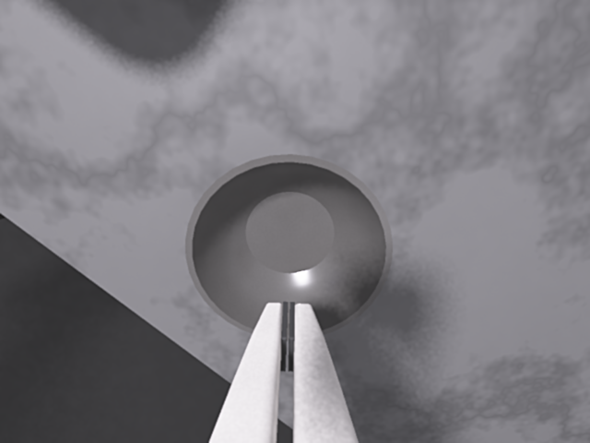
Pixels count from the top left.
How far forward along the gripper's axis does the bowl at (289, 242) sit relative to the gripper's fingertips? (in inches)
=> 2.3 inches
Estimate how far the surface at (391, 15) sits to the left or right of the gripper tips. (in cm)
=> right 4.4 centimeters
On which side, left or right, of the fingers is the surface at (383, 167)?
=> right
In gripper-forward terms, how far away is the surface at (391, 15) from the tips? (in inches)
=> 2.4 inches
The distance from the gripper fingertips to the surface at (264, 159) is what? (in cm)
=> 6.1 centimeters
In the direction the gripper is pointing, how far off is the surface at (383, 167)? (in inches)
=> 2.4 inches
